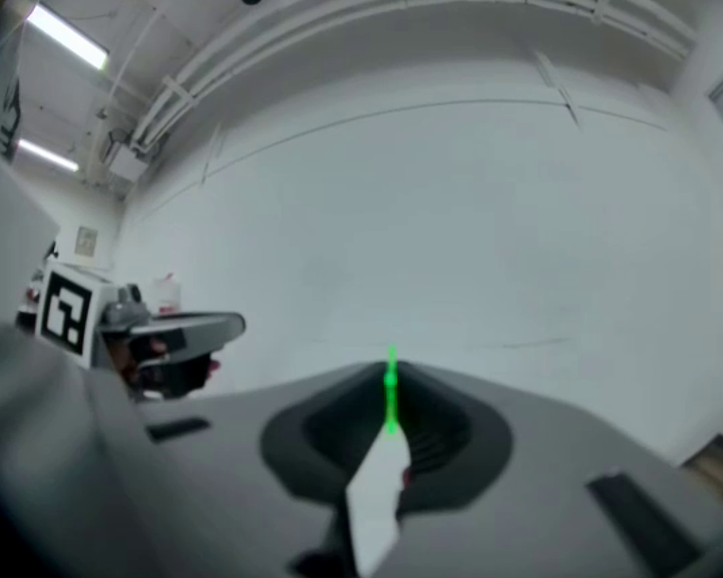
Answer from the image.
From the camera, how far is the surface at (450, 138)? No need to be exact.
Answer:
approx. 65 cm
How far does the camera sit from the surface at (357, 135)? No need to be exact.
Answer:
approx. 80 cm
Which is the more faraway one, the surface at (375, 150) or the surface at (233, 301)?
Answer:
the surface at (233, 301)
